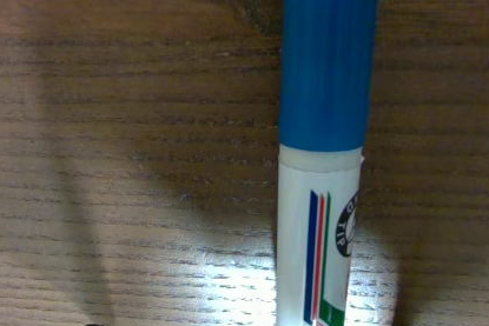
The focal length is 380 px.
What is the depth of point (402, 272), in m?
0.087
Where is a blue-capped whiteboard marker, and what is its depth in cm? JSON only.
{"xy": [330, 25], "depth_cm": 5.3}
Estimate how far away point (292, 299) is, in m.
0.073
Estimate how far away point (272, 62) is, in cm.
7.0
